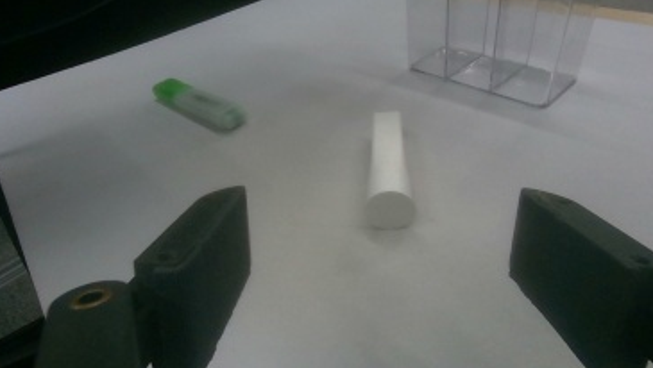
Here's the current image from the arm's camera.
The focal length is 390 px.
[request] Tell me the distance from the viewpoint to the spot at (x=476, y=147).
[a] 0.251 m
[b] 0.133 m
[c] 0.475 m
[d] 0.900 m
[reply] a
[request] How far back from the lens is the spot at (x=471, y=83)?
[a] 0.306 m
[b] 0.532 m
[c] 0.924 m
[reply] a
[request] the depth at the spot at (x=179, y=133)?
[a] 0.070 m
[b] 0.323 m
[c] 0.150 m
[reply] b
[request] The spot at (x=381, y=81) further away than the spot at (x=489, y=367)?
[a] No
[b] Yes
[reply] b
